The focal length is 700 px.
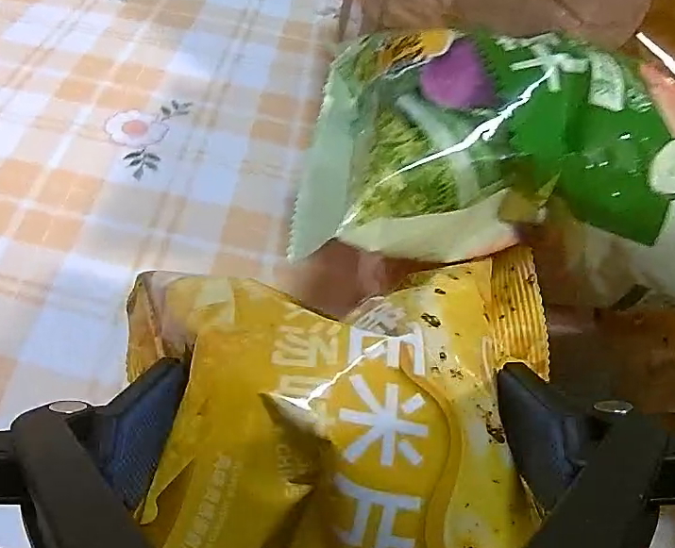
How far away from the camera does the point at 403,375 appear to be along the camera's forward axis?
0.406 feet

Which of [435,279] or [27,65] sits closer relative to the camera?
[435,279]

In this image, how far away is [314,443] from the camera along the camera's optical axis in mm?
113

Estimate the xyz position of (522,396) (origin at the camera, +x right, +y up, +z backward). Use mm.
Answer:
(32, -22, -120)

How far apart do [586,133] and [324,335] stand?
0.295 ft

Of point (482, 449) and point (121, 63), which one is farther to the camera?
point (121, 63)

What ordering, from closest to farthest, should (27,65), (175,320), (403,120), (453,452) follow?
(453,452), (175,320), (403,120), (27,65)

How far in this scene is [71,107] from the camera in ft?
1.069

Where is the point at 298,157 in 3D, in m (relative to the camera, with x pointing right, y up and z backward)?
(-0.019, 0.056, -0.337)

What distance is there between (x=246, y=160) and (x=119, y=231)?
7.8 cm

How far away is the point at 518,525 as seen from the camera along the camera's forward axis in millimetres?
119

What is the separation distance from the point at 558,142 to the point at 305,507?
107 mm

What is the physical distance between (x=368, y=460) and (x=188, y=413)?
0.032 m

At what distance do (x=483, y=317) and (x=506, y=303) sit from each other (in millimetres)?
15

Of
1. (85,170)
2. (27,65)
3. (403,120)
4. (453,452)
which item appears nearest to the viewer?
(453,452)

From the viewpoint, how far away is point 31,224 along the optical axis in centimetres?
26.6

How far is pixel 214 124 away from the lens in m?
0.343

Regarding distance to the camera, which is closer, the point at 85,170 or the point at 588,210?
the point at 588,210

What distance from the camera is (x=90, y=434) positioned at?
0.322ft

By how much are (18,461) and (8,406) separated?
0.139 meters

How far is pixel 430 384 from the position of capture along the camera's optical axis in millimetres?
125

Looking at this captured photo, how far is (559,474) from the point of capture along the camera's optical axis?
104 mm

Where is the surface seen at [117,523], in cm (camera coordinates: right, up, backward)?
(-2.4, -2.8, -7.1)
